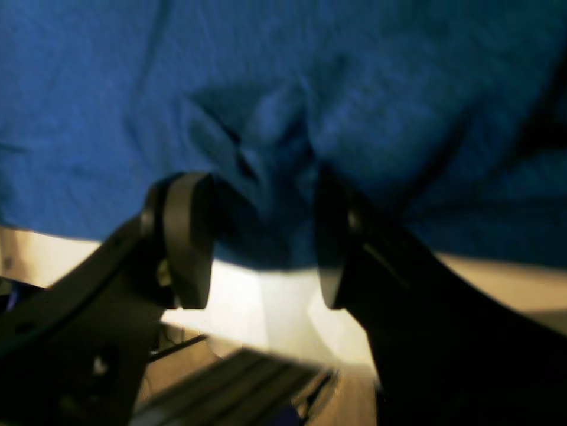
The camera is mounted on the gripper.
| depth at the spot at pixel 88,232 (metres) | 0.25 |
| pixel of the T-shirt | 316,88 |
